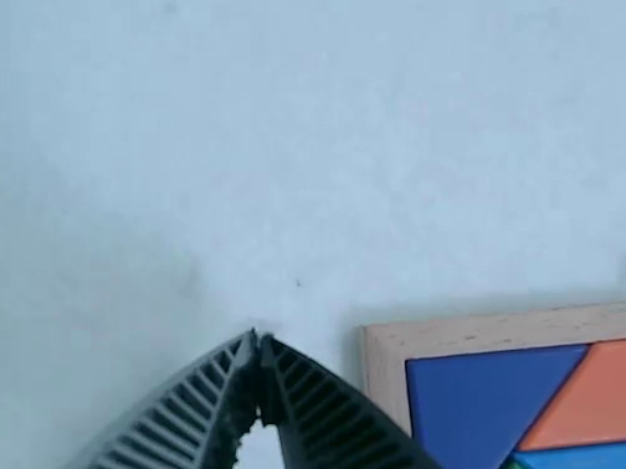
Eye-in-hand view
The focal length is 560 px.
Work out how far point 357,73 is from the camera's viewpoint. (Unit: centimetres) It's 16.4 centimetres away.
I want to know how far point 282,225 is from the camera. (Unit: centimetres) Roughly 15.8 centimetres from the viewpoint.
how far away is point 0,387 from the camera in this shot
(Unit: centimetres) Point 0,387 sits about 14.9 centimetres away.
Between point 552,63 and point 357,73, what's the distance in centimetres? Best guess: 5.6 centimetres.
